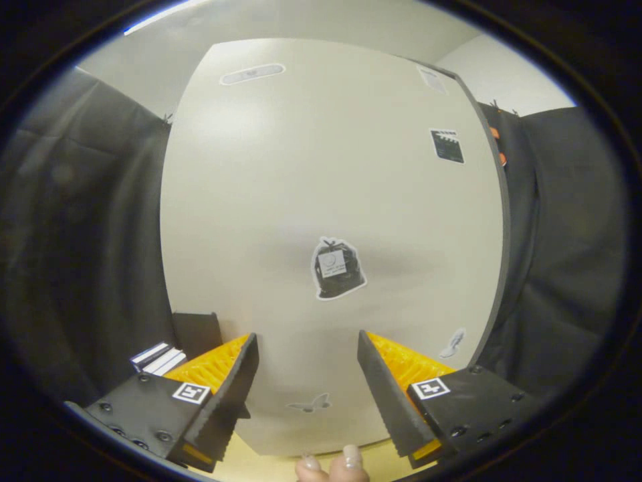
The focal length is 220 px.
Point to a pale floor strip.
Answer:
(252, 468)

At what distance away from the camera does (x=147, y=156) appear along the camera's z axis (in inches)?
22.55

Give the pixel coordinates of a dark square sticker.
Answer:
(447, 145)

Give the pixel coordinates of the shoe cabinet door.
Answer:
[332,201]

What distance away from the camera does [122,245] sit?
1.648 ft

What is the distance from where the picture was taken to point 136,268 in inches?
21.46

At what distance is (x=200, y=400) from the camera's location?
0.169ft

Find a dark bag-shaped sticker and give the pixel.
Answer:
[336, 268]

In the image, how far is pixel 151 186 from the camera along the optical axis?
23.68 inches
